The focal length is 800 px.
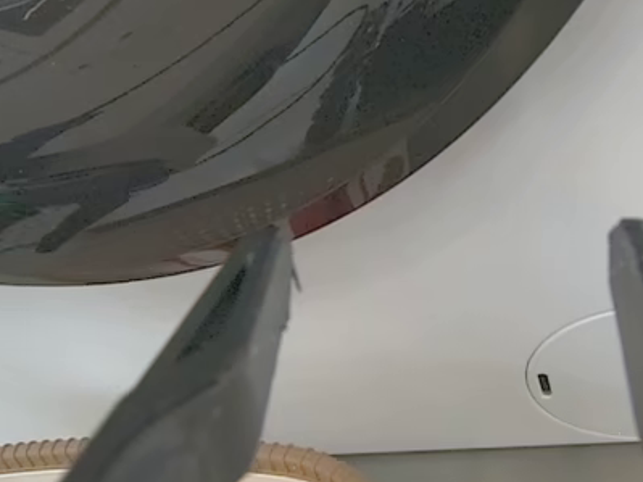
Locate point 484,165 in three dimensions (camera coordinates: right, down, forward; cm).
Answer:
(5.6, -2.5, 26.5)

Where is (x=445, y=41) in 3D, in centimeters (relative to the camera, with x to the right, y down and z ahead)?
(3.2, -5.0, 19.5)

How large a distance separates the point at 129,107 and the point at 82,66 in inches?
0.71

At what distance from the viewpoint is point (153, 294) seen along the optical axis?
0.366 m

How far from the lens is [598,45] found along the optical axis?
0.217 meters

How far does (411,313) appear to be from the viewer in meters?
0.344

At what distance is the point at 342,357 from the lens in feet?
1.252

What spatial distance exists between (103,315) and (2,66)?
0.161 m

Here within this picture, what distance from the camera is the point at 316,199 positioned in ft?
0.822

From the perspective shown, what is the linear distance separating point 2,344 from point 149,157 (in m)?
0.223

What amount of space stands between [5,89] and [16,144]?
0.019 metres

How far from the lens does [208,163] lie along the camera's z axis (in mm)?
247

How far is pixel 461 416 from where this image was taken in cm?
40.9

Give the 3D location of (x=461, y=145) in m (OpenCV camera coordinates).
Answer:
(0.047, -0.031, 0.260)

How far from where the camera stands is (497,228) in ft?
0.954

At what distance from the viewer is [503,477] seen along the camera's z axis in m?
0.445

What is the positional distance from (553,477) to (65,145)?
313 mm

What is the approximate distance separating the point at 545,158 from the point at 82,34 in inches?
5.87
